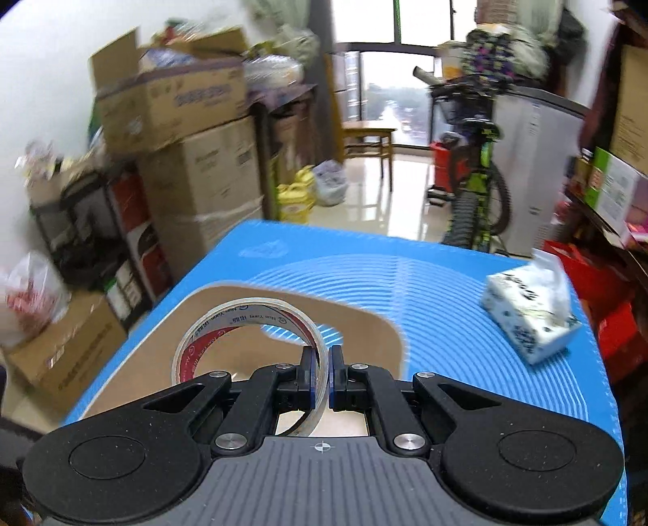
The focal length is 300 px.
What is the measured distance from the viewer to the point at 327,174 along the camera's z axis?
171.7 centimetres

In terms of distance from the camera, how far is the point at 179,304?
0.255 m

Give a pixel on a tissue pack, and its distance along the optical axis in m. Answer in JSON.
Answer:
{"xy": [527, 312], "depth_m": 0.320}

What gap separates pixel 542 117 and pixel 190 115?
1331 mm

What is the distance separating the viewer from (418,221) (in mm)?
1648

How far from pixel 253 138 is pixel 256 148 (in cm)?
9.1

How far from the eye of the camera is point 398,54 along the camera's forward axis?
2223 mm

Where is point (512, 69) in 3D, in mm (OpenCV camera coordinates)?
(1117, -1277, 1178)

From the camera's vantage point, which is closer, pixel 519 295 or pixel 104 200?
pixel 519 295

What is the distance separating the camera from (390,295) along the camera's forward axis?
1.429 feet

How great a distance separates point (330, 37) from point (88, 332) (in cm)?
224.4

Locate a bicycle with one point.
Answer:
[478,194]

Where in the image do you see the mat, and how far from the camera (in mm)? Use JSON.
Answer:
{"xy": [425, 291], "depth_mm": 439}

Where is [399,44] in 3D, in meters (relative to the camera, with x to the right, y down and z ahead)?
(0.727, -2.292, 2.133)

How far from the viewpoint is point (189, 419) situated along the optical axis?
0.062 meters

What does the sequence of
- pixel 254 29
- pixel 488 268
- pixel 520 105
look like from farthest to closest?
pixel 254 29
pixel 520 105
pixel 488 268

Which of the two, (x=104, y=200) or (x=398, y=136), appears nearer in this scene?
(x=104, y=200)

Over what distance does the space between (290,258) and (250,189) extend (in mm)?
733

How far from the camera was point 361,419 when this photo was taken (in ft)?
0.929

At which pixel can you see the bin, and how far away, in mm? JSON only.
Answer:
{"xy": [381, 328], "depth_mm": 238}

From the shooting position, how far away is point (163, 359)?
9.51 inches
